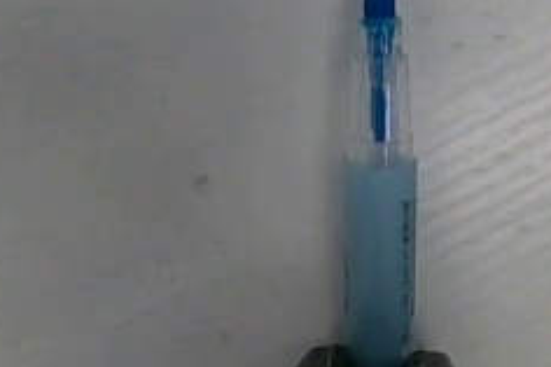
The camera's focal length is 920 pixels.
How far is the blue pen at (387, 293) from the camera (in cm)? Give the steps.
True size ≈ 1.0 cm
Edge pixels: (345, 292), (411, 294)
Apparent size = √((411 − 345)² + (294 − 292)²) = 66 px
Depth = focal length × true size / apparent size = 920 × 1.0 / 66 = 13.9 cm
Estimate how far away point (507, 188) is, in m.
0.145
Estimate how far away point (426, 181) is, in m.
0.143
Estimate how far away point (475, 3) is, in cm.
13.5
